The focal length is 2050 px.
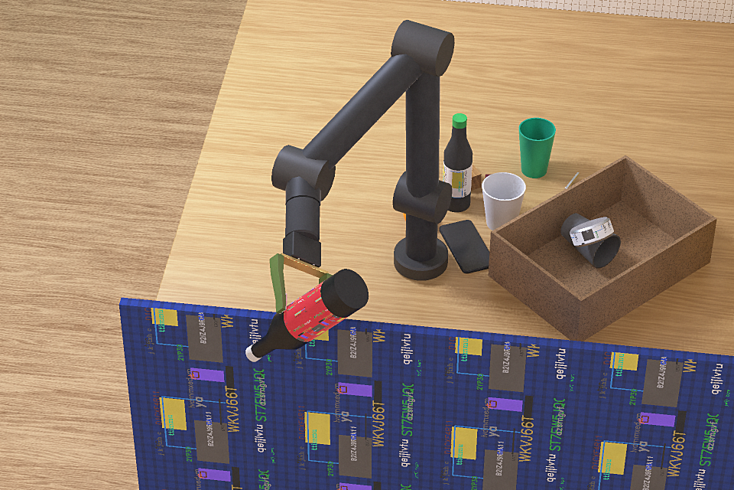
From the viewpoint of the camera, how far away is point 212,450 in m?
4.077

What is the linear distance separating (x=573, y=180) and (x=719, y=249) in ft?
1.169

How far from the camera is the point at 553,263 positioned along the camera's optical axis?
420.2cm

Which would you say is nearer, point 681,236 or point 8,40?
point 681,236

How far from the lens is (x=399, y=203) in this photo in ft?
13.340

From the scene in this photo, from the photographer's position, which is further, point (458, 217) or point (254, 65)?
point (254, 65)

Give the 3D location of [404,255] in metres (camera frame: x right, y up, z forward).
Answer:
(0.077, -0.021, 4.173)

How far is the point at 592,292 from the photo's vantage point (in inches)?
156.27

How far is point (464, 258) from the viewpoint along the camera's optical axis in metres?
4.206

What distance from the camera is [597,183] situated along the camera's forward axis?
425.2cm

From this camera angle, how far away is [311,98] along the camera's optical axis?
15.141 ft

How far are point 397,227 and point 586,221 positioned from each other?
39.9 centimetres

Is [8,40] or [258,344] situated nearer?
[258,344]

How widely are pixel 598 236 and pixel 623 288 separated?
0.118 meters

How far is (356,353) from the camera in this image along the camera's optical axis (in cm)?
384.0

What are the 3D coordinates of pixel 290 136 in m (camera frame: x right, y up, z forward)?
(-0.168, 0.239, 4.513)

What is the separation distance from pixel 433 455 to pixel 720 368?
0.607 metres

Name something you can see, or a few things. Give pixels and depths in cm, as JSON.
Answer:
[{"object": "can", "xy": [592, 232], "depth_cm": 407.1}, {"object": "bottle", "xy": [459, 164], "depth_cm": 423.8}]
